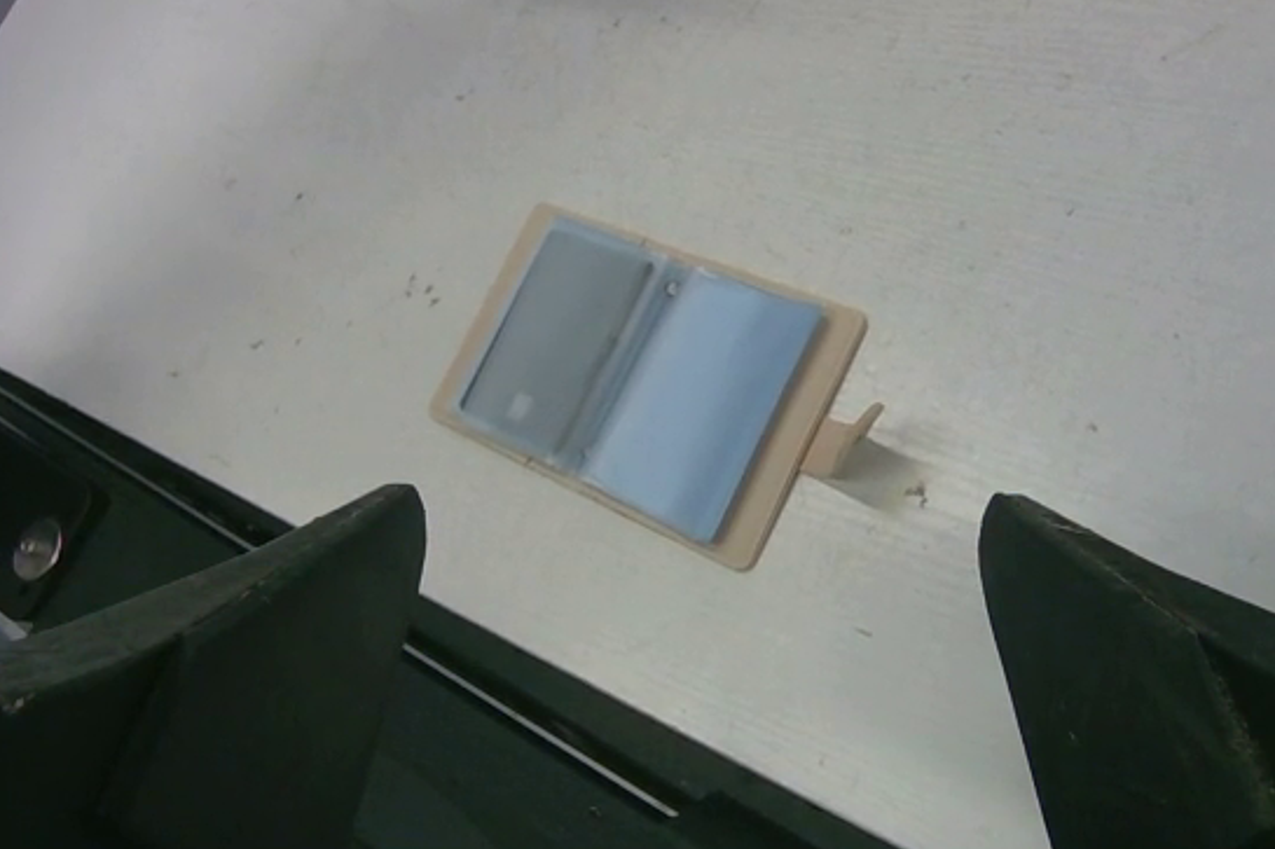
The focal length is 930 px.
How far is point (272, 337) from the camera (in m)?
0.439
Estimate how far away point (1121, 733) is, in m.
0.099
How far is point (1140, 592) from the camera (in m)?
0.098
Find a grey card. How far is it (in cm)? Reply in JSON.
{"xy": [553, 328], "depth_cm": 38.3}
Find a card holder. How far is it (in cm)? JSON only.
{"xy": [747, 480], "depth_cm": 33.6}
